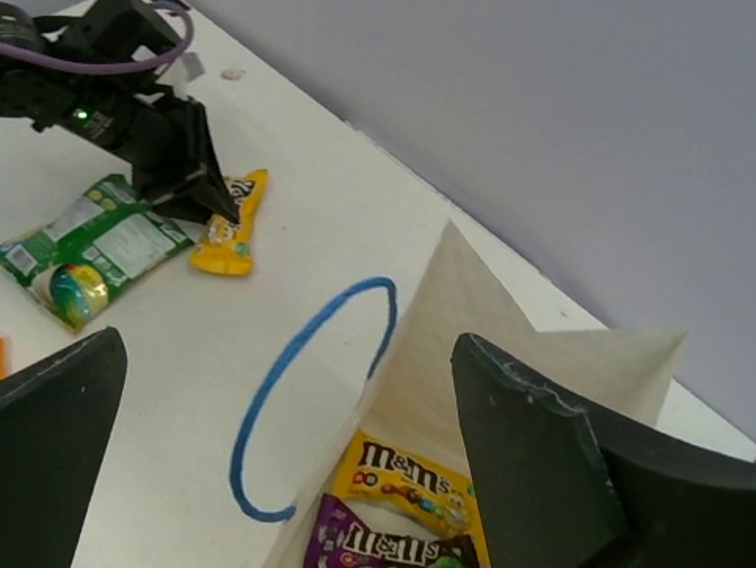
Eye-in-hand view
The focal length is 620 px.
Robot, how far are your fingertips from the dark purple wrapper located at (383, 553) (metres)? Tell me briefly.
Estimated at 0.374 m.

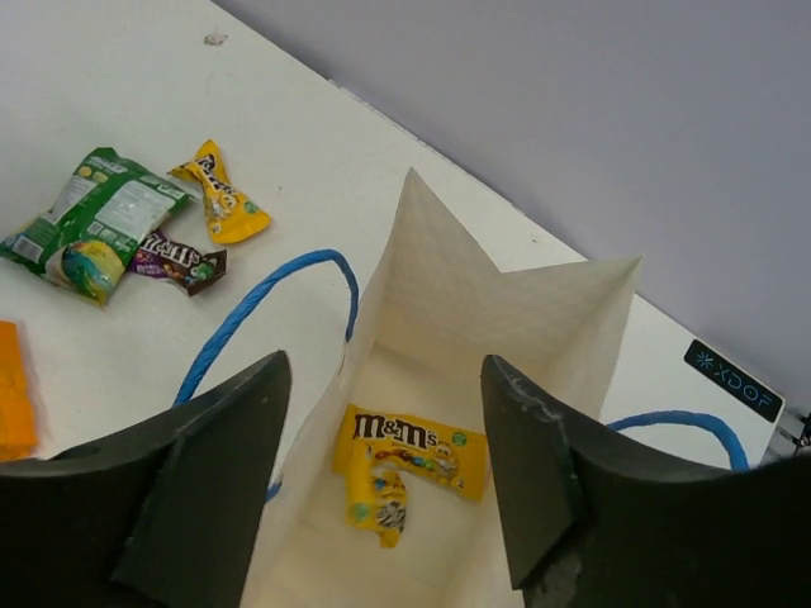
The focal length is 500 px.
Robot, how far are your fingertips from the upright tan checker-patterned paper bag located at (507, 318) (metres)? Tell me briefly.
Estimated at 0.197 m.

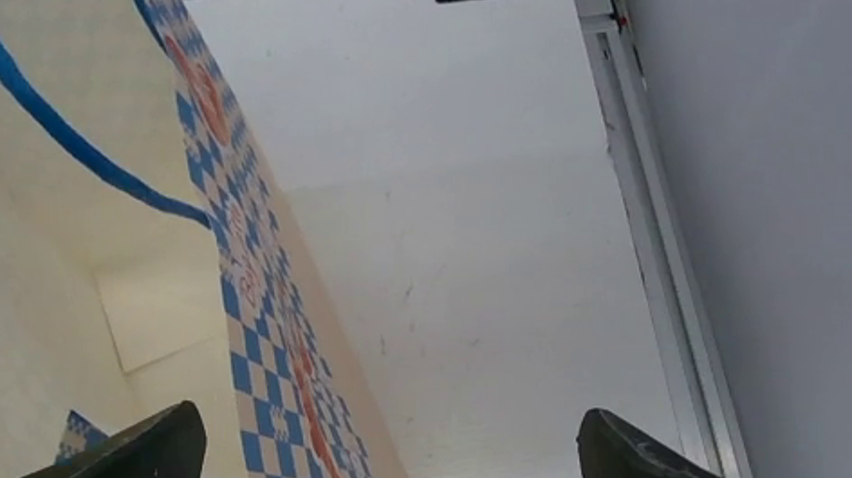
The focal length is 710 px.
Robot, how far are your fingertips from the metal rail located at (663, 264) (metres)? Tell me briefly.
Estimated at 0.420 m.

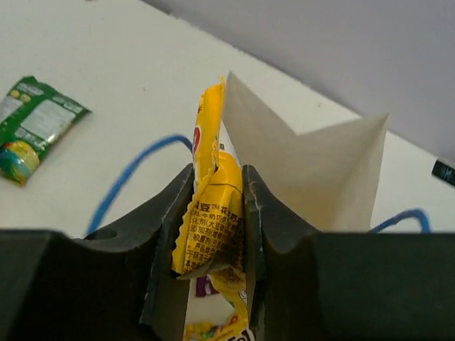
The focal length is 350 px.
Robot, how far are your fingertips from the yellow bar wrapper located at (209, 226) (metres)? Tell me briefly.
Estimated at 0.049 m.

